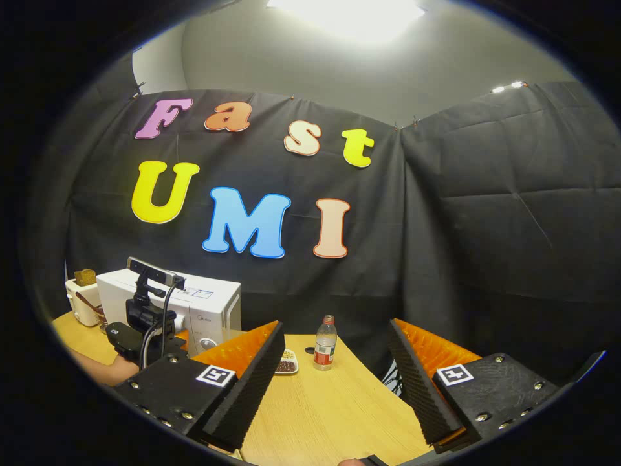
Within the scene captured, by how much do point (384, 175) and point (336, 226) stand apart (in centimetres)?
40.3

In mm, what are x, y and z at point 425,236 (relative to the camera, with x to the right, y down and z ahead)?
(491, 16, 783)

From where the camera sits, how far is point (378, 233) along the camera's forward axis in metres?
0.930

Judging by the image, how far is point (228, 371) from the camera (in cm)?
7.0

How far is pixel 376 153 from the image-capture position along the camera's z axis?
1007mm

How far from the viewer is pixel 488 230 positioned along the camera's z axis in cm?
51.2

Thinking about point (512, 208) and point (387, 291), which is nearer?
point (512, 208)

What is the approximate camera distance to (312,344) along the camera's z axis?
0.677 metres

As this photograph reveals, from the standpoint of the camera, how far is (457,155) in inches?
25.82

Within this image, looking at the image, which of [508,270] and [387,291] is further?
[387,291]

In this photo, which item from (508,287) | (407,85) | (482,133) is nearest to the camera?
(508,287)

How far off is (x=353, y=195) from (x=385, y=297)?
0.582 metres

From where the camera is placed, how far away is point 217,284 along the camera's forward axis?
0.610 metres

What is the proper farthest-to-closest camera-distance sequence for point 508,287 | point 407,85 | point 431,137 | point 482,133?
point 407,85
point 431,137
point 482,133
point 508,287

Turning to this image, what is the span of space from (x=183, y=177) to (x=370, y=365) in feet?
4.577

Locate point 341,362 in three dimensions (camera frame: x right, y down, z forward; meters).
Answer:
(0.088, 0.491, 0.563)

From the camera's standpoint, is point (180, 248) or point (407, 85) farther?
point (407, 85)

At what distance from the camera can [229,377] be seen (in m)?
0.066

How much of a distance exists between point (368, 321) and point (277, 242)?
1.979ft

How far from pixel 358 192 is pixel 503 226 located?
2.232 feet

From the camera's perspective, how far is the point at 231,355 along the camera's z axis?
94 millimetres

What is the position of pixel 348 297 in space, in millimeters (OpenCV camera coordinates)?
(172, 336, 894)

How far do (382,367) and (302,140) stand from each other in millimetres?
1435
